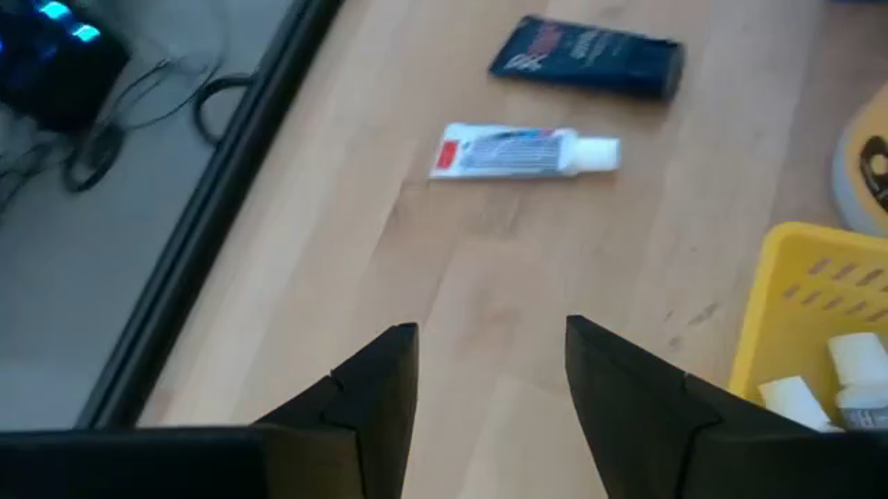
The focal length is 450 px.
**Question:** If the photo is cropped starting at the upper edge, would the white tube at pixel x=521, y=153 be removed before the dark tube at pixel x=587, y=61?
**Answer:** no

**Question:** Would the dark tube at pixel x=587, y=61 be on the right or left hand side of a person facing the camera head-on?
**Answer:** left

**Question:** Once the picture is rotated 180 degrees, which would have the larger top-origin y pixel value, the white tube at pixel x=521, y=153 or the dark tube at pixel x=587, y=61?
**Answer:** the dark tube

